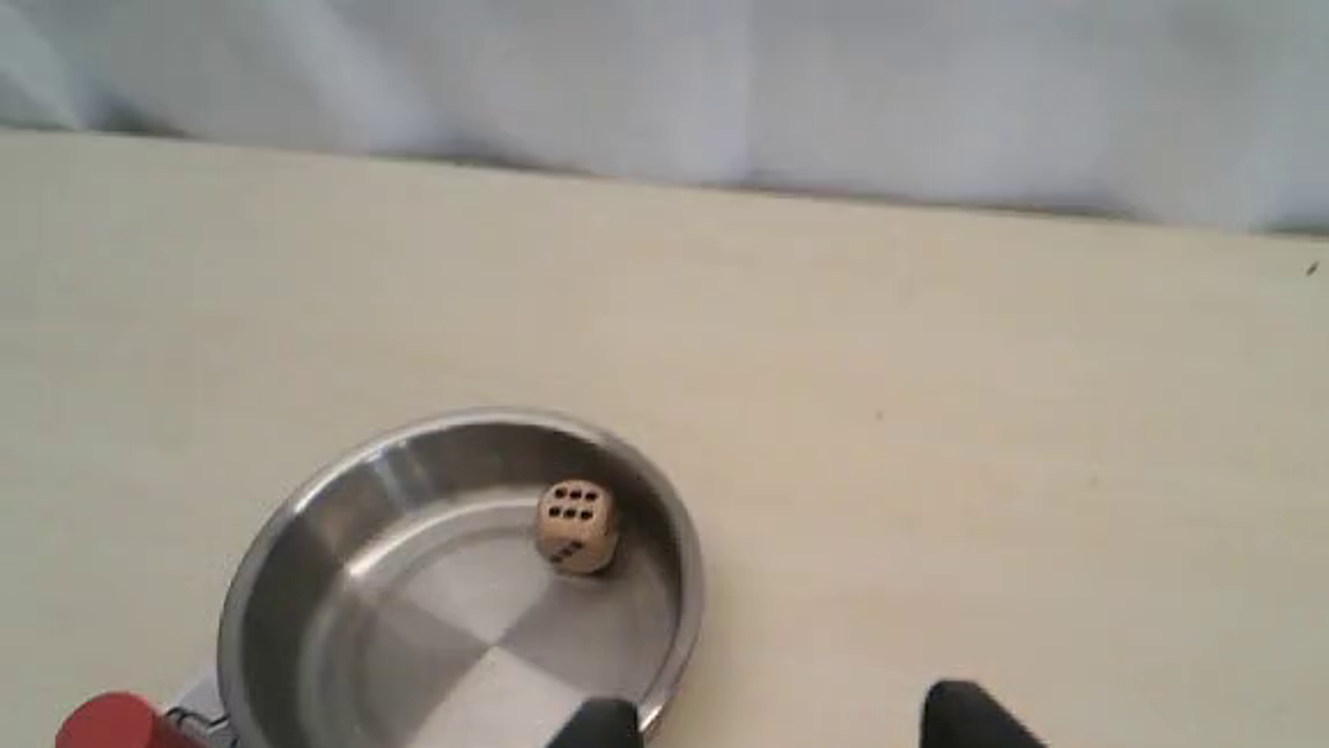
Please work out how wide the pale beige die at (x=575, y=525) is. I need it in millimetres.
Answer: 33
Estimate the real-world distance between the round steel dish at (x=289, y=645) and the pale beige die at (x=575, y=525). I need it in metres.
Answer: 0.118
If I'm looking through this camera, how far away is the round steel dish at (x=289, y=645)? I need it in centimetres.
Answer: 44.0
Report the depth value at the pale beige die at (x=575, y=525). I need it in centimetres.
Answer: 45.0
